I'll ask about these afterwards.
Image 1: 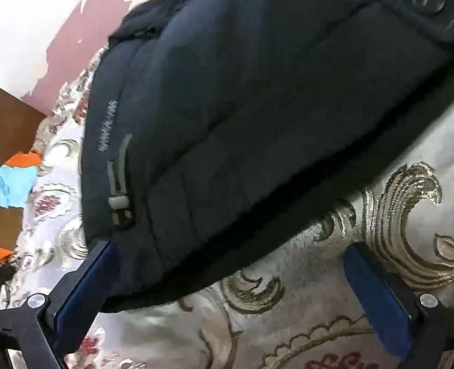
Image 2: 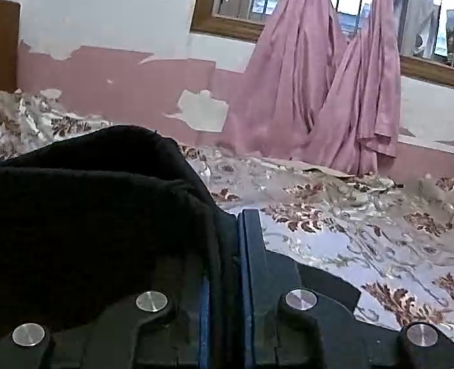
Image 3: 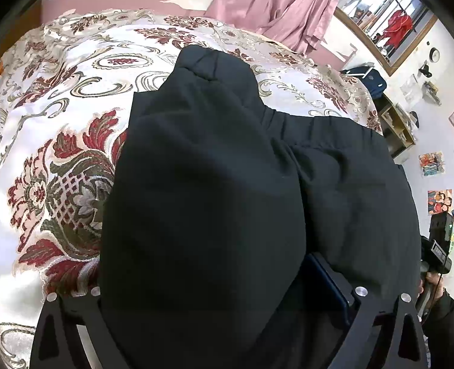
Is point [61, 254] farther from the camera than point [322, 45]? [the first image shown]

yes

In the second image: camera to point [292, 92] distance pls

147.1 cm from the camera.

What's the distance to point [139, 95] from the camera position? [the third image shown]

Its depth is about 15.1 cm.

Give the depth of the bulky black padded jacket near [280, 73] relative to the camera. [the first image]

Somewhere near 9.8 cm.

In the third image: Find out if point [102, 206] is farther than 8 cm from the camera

yes

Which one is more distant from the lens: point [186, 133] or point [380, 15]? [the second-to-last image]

It would be point [186, 133].

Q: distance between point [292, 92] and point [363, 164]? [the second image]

~39.0 cm

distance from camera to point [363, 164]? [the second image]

Roughly 148.2 cm.

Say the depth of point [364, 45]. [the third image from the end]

It's 8.2 cm away.

